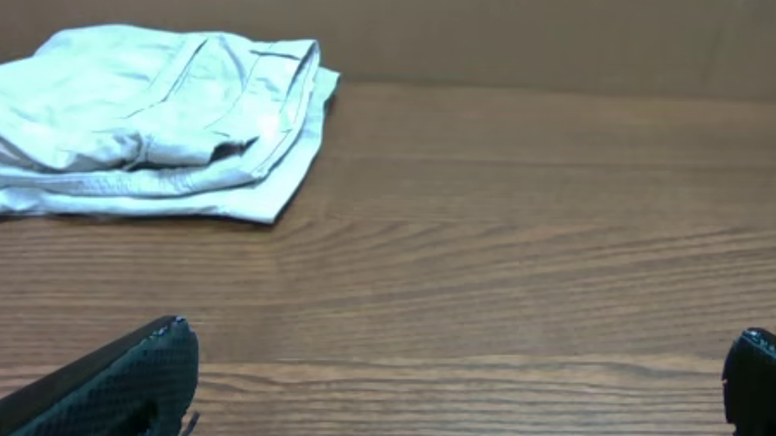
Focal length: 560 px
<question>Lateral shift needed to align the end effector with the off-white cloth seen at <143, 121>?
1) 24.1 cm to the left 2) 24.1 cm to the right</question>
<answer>1)</answer>
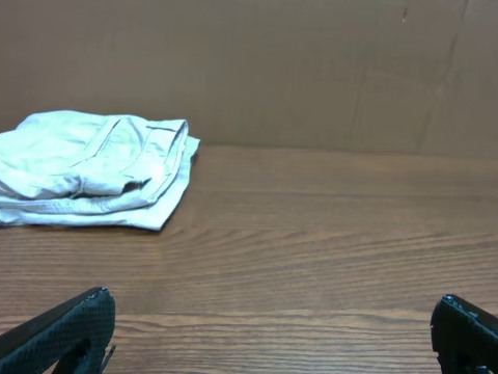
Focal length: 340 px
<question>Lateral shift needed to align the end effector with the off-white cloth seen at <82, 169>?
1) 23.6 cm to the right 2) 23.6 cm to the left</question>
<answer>2)</answer>
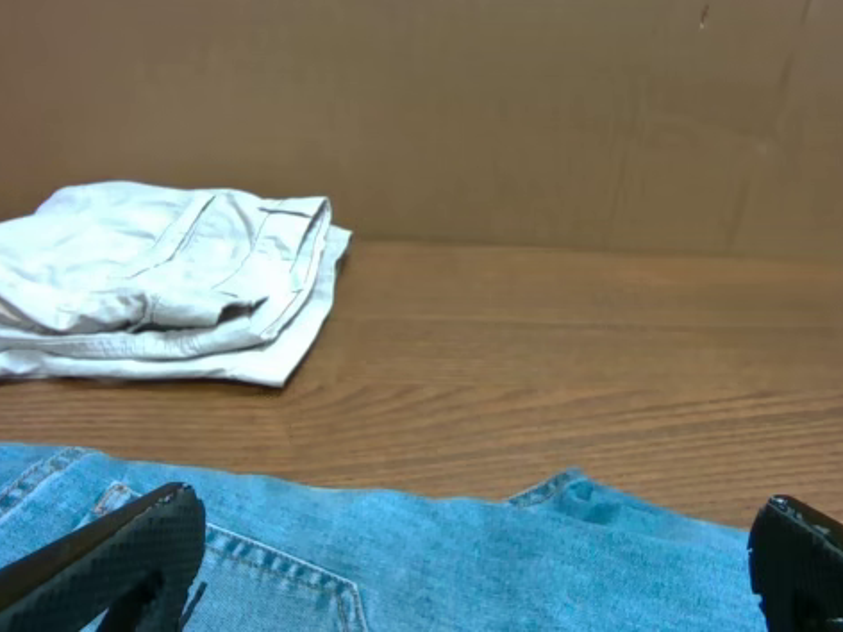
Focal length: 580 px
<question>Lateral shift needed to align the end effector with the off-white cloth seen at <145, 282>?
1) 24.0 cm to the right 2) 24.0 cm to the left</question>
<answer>2)</answer>
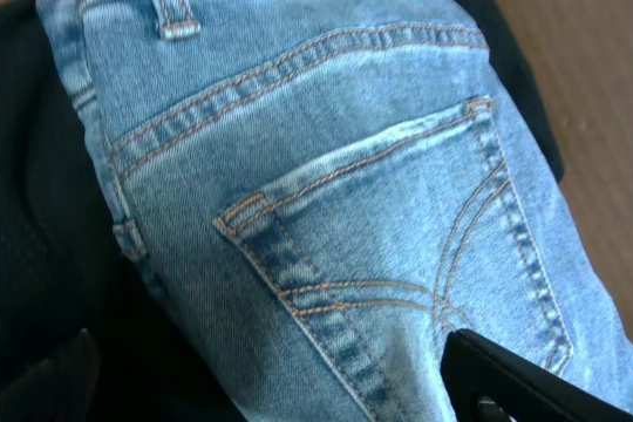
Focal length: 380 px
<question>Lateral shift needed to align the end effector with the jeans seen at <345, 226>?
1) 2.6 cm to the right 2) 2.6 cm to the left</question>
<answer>1)</answer>
